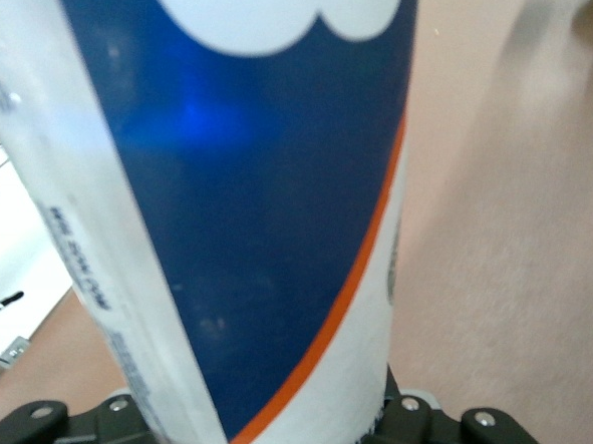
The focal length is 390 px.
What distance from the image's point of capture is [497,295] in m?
0.229

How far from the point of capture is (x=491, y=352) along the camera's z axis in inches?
8.26

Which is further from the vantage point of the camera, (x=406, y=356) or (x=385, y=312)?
(x=406, y=356)

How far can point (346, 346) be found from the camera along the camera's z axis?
0.076m

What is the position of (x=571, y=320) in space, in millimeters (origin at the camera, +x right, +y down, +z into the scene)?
(151, 54, 205)

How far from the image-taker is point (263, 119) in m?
0.052

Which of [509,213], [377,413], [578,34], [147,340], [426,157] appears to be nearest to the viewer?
[147,340]

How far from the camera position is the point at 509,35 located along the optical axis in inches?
15.28

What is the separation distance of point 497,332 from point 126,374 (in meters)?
0.204

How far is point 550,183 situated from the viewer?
26.3 cm

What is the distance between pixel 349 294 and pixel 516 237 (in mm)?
222

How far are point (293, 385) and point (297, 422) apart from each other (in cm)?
1.1

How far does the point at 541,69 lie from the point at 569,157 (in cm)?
11.6

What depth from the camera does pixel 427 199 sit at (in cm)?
29.5

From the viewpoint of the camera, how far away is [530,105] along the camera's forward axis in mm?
317

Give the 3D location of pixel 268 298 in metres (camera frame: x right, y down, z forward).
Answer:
(-0.005, 0.012, 0.063)

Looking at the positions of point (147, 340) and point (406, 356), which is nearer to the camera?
point (147, 340)

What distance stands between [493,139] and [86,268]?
32.1 cm

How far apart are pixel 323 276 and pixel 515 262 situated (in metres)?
0.217

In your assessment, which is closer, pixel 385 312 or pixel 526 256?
pixel 385 312

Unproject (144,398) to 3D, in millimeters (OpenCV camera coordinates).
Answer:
(-32, 38, 82)

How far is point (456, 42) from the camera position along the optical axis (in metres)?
0.416

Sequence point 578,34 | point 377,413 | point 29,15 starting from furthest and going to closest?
1. point 578,34
2. point 377,413
3. point 29,15
